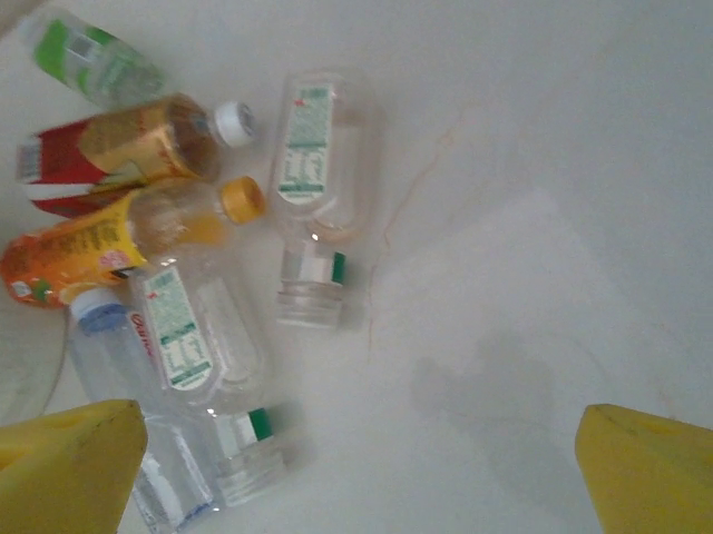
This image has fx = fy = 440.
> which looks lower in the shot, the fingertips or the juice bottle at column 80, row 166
the fingertips
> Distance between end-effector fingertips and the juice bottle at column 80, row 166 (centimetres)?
31.4
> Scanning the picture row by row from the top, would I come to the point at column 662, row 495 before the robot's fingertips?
no
